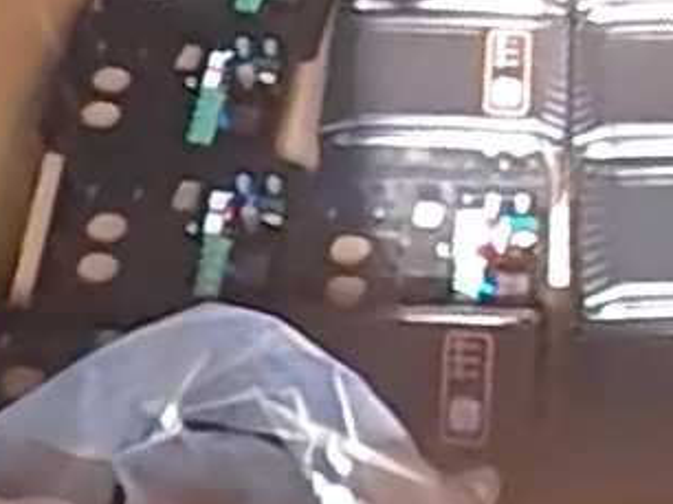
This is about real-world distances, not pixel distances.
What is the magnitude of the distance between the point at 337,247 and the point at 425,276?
0.047m

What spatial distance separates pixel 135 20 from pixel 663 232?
0.324 meters

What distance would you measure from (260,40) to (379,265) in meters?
0.140

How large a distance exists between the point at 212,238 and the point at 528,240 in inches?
6.01

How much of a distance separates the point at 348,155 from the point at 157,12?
17.3 cm

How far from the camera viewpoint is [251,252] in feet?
2.324

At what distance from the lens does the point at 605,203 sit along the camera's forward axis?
67.7cm

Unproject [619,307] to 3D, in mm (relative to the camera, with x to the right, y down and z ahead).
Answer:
(126, 24, 645)

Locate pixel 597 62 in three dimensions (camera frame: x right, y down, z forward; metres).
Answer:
(0.127, -0.092, 0.709)

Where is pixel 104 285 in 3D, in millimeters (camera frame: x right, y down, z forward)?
(-114, 16, 727)

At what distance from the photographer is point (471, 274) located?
686 mm

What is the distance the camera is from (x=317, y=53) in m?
0.779

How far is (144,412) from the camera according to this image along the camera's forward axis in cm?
45.5

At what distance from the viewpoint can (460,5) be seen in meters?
0.737

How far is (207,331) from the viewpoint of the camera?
489 mm

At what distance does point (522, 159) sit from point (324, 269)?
0.364ft

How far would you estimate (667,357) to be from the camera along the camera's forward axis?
63.9 centimetres

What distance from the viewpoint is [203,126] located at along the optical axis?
743 millimetres
